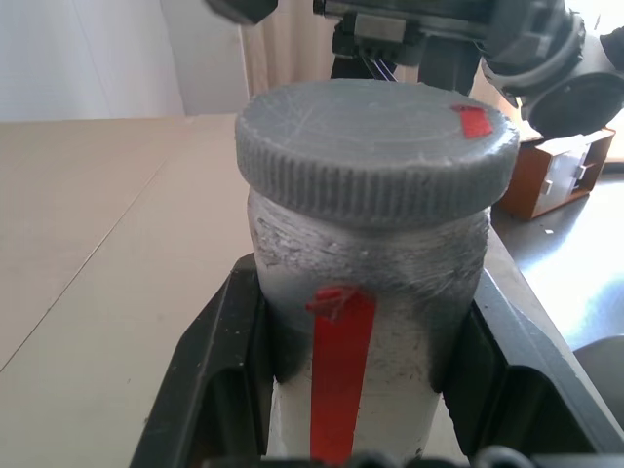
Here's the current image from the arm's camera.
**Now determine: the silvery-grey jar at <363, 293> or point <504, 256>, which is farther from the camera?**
Point <504, 256> is farther.

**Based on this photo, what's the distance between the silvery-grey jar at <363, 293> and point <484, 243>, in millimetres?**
The distance is about 23 millimetres.

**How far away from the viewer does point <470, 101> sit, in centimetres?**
About 7 centimetres.

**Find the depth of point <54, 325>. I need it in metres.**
About 0.29 metres.

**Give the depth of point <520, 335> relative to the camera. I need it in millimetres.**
The depth is 64 millimetres.

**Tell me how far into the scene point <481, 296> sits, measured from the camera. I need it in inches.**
Point <481, 296> sits about 3 inches away.

